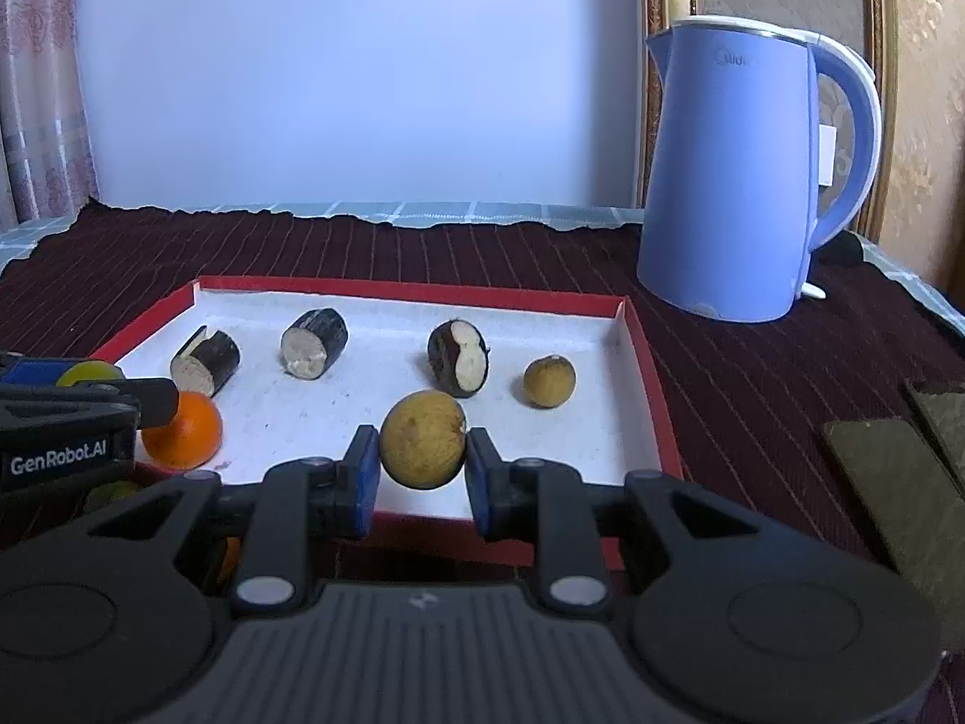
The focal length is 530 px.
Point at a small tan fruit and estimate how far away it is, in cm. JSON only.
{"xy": [550, 382], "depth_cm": 27.2}
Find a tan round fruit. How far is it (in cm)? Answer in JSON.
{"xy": [424, 439], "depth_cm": 12.7}
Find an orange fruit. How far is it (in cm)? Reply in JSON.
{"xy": [185, 430], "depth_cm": 23.2}
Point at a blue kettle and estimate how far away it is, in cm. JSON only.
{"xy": [742, 169], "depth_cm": 33.2}
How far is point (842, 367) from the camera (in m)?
0.289
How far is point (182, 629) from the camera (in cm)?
4.7
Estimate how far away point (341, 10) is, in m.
0.809
